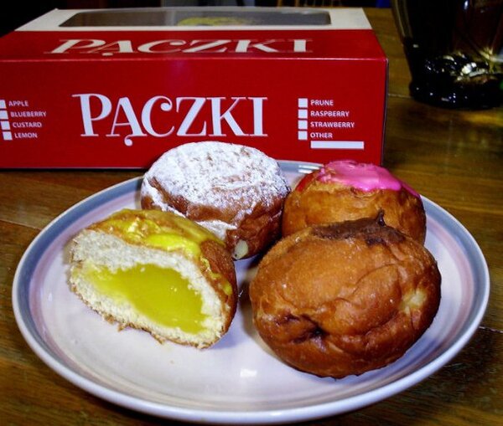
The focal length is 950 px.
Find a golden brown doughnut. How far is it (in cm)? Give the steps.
Pixel: (344, 296)
Opposite edges: (254, 313), (440, 278)
Size in pixels = sqrt((440 - 254)^2 + (313 - 278)^2) = 189 px
Physical size ≈ 9.4 cm
Depth = focal length * physical size / size in pixels = 950 * 9.4 / 189 = 47.2 cm
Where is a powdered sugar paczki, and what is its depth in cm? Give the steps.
Pixel: (215, 180)
Opposite edges: (145, 177), (287, 187)
Size in pixels = sqrt((287 - 145)^2 + (187 - 177)^2) = 142 px
Physical size ≈ 8.9 cm
Depth = focal length * physical size / size in pixels = 950 * 8.9 / 142 = 59.5 cm
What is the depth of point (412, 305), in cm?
47.4
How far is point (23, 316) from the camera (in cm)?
49.9
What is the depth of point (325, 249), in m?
0.478
